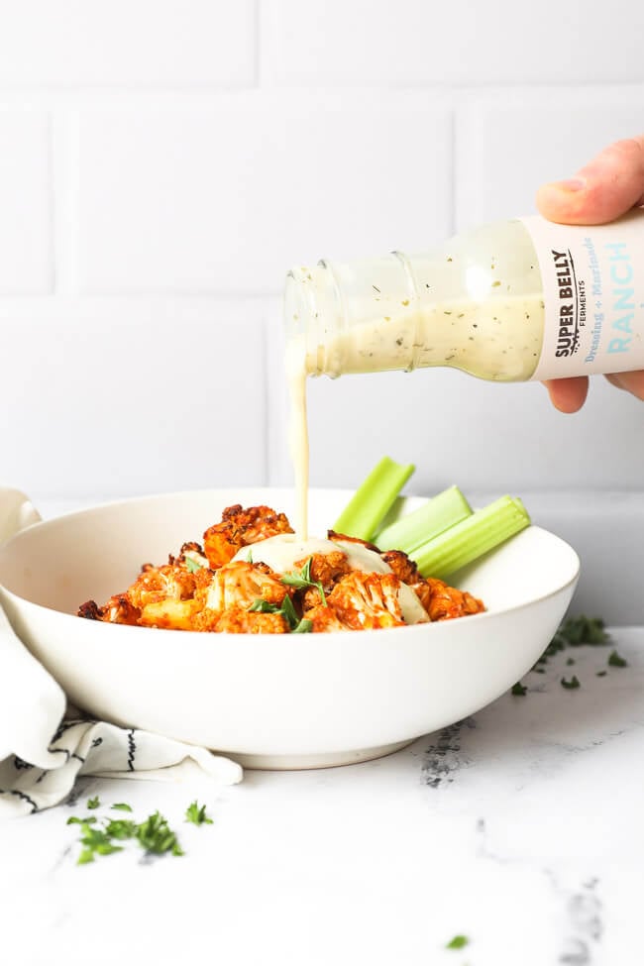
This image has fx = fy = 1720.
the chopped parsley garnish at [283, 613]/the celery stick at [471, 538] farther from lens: The celery stick.
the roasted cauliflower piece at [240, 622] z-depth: 0.58 m.
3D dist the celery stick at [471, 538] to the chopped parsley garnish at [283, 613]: 0.13 m.
